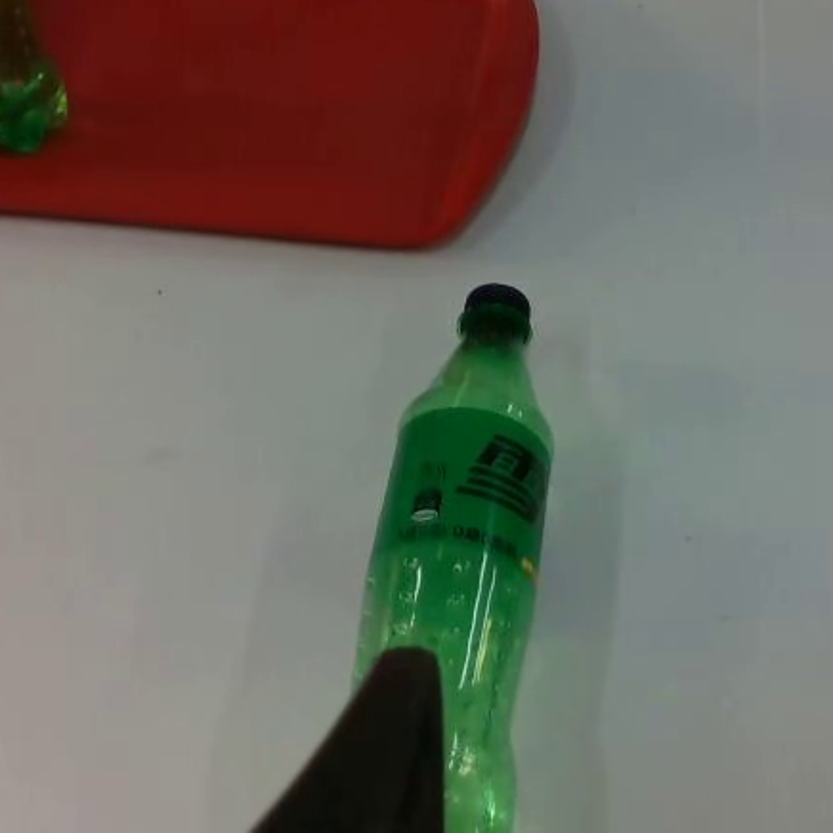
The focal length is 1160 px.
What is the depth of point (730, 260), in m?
0.563
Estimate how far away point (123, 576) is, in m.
0.452
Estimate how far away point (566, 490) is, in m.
0.476
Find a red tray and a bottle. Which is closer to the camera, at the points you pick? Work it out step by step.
Red tray: at (268, 88), depth ≈ 65.2 cm
Bottle: at (459, 535), depth ≈ 39.2 cm
Compare the depths: 39.2 < 65.2
Closer to the camera: bottle
